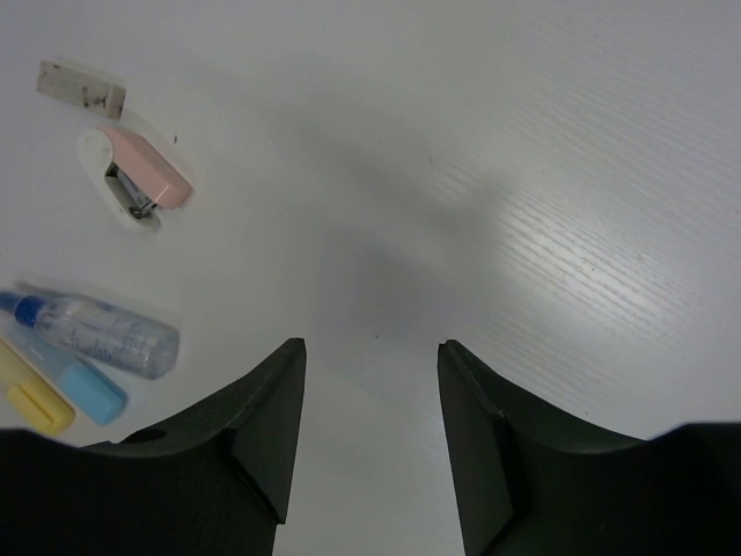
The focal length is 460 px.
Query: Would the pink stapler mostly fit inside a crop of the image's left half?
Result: Yes
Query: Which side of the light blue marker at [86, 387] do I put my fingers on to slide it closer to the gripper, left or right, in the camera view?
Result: Left
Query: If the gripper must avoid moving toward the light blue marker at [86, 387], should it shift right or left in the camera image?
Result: Right
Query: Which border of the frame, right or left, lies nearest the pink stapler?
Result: Left
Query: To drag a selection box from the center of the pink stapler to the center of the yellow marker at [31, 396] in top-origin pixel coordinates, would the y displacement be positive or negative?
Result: Positive
